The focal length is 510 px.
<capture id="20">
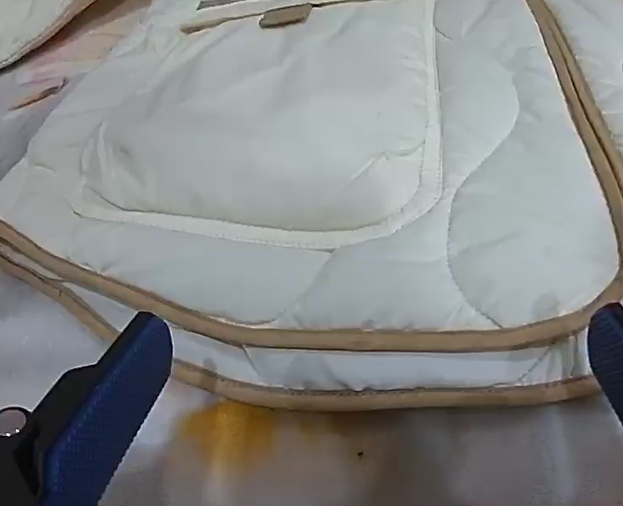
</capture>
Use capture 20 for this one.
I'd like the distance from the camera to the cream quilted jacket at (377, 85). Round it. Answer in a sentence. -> The cream quilted jacket at (377, 85) is at a depth of 18 cm.
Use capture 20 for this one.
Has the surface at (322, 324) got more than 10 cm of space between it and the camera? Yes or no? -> Yes
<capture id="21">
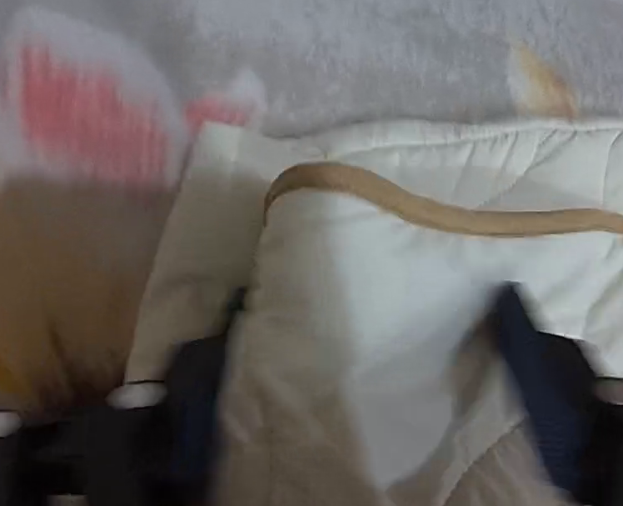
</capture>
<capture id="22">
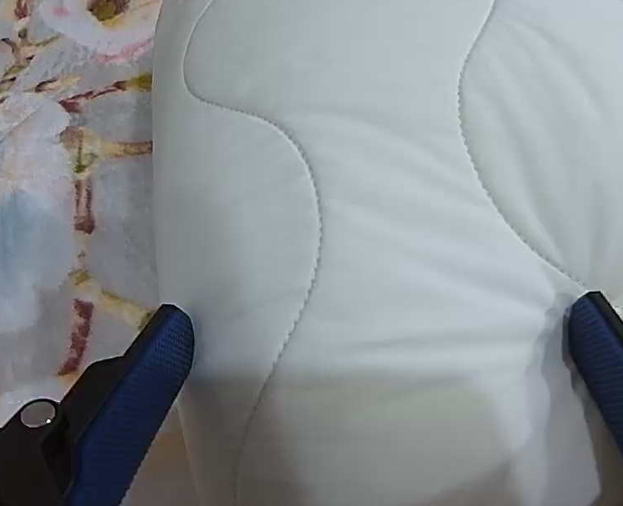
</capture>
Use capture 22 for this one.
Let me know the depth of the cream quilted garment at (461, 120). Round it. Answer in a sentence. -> The estimated depth of the cream quilted garment at (461, 120) from the camera is 12 cm.
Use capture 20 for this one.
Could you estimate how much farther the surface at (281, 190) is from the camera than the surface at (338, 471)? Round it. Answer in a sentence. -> The front-to-back separation from the surface at (338, 471) back to the surface at (281, 190) is 3 cm.
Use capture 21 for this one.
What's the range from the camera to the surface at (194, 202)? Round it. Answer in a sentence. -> From where the picture was taken, the surface at (194, 202) is about 15 cm away.
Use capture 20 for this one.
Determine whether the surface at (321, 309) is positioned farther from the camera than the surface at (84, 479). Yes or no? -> Yes
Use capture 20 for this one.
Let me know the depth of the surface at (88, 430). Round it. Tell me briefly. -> The surface at (88, 430) is at a depth of 8 cm.
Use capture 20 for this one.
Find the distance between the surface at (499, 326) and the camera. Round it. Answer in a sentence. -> The distance from the camera to the surface at (499, 326) is 12 cm.
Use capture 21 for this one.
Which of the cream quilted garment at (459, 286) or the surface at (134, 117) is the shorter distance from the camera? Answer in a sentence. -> Of the cream quilted garment at (459, 286) and the surface at (134, 117), the camera is closer to the cream quilted garment at (459, 286).
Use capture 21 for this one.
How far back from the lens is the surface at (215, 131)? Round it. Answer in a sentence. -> From where the picture was taken, the surface at (215, 131) is about 16 cm away.
